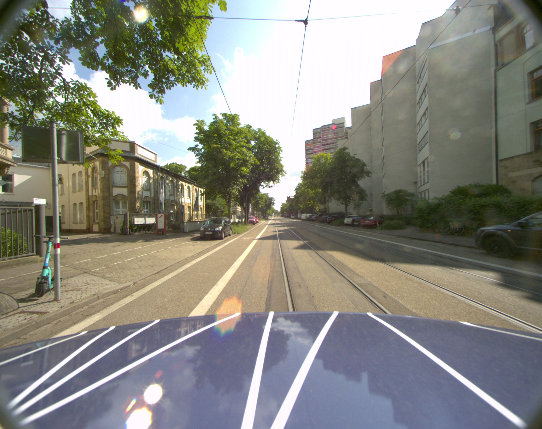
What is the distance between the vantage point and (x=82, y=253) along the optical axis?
9.04 meters

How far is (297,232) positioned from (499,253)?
12971 mm

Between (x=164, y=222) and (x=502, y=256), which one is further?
(x=164, y=222)

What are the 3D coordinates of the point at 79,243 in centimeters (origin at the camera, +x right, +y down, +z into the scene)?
(-1236, 175, 1223)

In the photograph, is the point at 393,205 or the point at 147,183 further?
the point at 393,205

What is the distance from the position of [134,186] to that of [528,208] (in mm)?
28332

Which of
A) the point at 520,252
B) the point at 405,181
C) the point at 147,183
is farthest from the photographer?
the point at 405,181

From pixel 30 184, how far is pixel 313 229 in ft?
121

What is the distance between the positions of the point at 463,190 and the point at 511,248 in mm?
8707

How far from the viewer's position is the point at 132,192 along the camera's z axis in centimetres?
1986

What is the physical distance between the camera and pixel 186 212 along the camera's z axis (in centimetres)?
3177

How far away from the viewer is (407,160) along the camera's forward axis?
28103mm

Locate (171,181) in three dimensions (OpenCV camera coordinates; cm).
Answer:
(-1459, -507, 2777)

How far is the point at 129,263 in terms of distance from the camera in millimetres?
7453

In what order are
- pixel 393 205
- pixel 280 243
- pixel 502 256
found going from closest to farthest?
pixel 502 256 < pixel 280 243 < pixel 393 205

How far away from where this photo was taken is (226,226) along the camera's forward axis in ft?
48.3

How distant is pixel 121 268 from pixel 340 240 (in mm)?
11057

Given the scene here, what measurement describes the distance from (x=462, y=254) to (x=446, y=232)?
5687mm

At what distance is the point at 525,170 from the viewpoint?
516 inches

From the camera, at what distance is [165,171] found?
25.3 m

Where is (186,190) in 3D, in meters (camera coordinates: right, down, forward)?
(-14.32, -4.28, 31.74)

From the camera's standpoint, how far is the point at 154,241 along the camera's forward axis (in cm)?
1322
